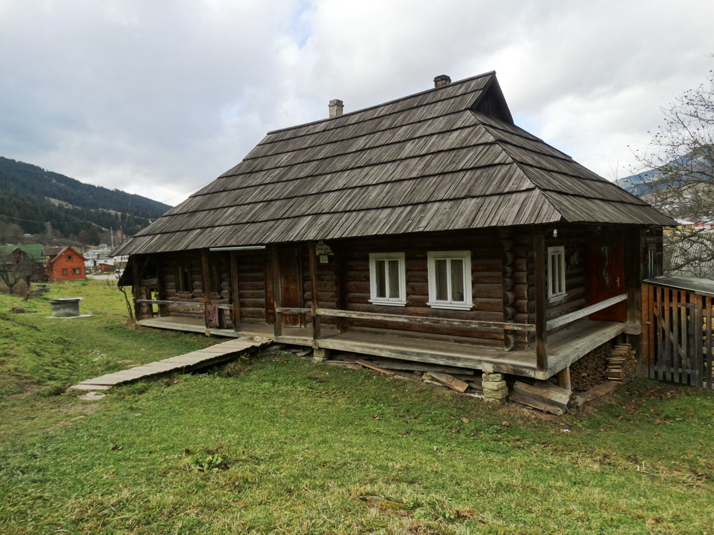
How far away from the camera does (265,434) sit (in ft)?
18.6

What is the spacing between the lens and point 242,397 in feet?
24.3

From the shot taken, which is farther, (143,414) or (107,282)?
(107,282)

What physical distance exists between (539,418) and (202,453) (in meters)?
4.90

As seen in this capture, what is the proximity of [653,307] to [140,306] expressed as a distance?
558 inches

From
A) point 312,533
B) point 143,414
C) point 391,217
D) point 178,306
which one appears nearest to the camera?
point 312,533

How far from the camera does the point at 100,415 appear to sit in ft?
20.3

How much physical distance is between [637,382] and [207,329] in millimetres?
10203

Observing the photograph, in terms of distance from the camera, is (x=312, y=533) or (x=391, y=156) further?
(x=391, y=156)

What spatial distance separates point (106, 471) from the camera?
14.2ft

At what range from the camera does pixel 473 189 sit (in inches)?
305

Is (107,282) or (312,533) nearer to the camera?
(312,533)

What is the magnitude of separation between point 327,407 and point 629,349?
6.91 meters

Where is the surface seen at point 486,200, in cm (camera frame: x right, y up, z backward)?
(212, 109, -730)

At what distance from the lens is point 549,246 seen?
891 cm

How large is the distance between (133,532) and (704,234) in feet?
60.7

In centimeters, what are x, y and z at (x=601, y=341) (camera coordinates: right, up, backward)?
(480, -146, -875)

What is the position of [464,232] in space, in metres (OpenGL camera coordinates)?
(2.00, 0.66, -8.27)

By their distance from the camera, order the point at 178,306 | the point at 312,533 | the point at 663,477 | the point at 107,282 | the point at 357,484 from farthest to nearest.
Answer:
the point at 107,282 > the point at 178,306 > the point at 663,477 > the point at 357,484 > the point at 312,533

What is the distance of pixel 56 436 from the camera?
5.34 m

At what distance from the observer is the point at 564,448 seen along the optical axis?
5.91 metres

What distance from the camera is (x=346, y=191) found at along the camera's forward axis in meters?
9.95

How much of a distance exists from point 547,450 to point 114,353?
30.4 feet
